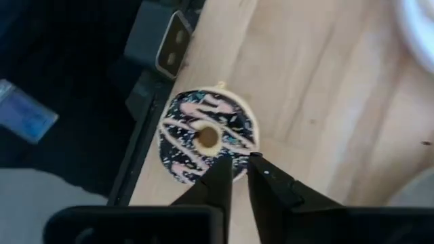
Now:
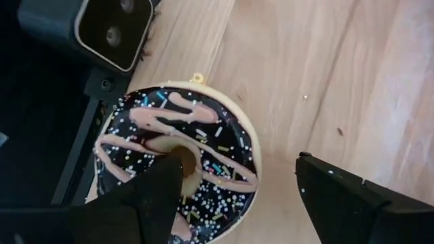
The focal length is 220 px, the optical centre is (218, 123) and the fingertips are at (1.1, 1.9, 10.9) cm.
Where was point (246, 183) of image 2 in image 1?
[248, 149]
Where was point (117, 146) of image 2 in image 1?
[173, 125]
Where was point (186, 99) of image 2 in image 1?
[214, 99]
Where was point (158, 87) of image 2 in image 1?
[197, 90]
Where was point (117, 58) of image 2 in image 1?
[171, 71]
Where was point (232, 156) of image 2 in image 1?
[241, 133]
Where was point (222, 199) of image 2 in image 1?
[234, 158]
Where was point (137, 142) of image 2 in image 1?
[184, 123]
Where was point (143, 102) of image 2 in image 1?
[189, 99]
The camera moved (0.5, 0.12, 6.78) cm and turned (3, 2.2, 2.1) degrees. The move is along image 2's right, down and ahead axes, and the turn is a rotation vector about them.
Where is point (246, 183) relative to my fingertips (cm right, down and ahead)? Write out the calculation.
Same point in image 1: (248, 149)
Lens distortion: small
Without the rotation = (248, 149) rotated by (-3, -2.2, -2.1) degrees = (241, 160)
Parallax in y = 160 - 183 = -23 px
Pixels from centre = 160 - 123 = 37 px
Depth = (focal length * move down - pixels from centre * move ahead) / parallax = (220 * 0.12 - 37 * 6.78) / (-23) = (26.4 - 250.86) / (-23) = -224.46 / (-23) = 9.8 cm
Right of the camera = (x - centre x) * depth / focal length = (246 - 218) * 9.8 / 220 = 1.2 cm
Down from the camera = (y - centre y) * depth / focal length = (183 - 123) * 9.8 / 220 = 2.7 cm
Offset = (right, down, depth) - fingertips = (1.2, 2.7, 9.8) - (1.1, 1.9, 10.9) = (0.1, 0.8, -1.1) cm
Between the fingers? yes
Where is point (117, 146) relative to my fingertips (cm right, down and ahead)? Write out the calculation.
Same point in image 1: (173, 125)
Lens distortion: small
Without the rotation = (173, 125) rotated by (-3, -2.2, -2.1) degrees = (164, 138)
Parallax in x = 164 - 117 = 47 px
Pixels from centre = 164 - 218 = -54 px
Depth = (focal length * move right - pixels from centre * move ahead) / parallax = (220 * 0.5 - (-54) * 6.78) / 47 = (110 - (-366.12)) / 47 = 476.12 / 47 = 10.1 cm
Right of the camera = (x - centre x) * depth / focal length = (117 - 218) * 10.1 / 220 = -4.6 cm
Down from the camera = (y - centre y) * depth / focal length = (146 - 123) * 10.1 / 220 = 1.1 cm
Offset = (right, down, depth) - fingertips = (-4.6, 1.1, 10.1) - (1.1, 1.9, 10.9) = (-5.7, -0.8, -0.8) cm
Between the fingers? no
